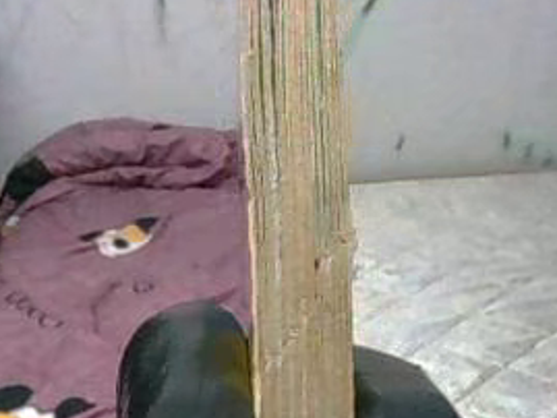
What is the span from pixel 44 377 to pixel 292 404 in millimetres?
909

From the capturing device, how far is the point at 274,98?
0.251 ft

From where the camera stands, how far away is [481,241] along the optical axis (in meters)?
1.264

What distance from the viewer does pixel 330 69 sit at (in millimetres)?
78

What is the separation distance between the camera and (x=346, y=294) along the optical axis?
0.072 meters

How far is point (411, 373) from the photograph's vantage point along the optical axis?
0.265 ft

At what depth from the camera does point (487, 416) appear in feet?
2.718

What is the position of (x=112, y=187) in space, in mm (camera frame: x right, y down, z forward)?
(-290, -36, 1452)

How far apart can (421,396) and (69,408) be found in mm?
839

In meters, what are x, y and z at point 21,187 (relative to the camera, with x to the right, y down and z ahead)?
(-0.454, -0.038, 1.461)

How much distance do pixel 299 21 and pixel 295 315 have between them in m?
0.027

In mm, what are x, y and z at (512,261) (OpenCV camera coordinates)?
(323, 76, 1191)

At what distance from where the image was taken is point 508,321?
3.332 ft

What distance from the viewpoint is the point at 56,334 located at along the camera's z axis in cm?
100.4

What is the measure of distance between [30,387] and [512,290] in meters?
0.616

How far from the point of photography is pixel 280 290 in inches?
2.80
